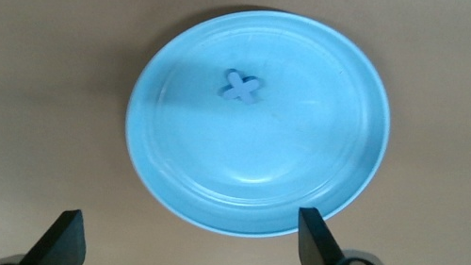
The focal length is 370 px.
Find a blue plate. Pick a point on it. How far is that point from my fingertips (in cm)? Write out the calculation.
Where the fingertips would meet: at (191, 215), depth ≈ 16.4 cm
Blue plate: at (257, 113), depth ≈ 29.1 cm
Ahead = object depth - fingertip depth = 29.1 - 16.4 = 12.7 cm
Right of the fingertips ≈ 4.5 cm
Down from the fingertips ≈ -3.5 cm
Total distance = sqrt(ahead^2 + right^2 + down^2) = sqrt(12.7^2 + 4.5^2 + (-3.5)^2) = 13.9 cm
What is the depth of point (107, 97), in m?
0.294
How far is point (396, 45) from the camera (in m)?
0.270
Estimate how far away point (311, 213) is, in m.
0.136
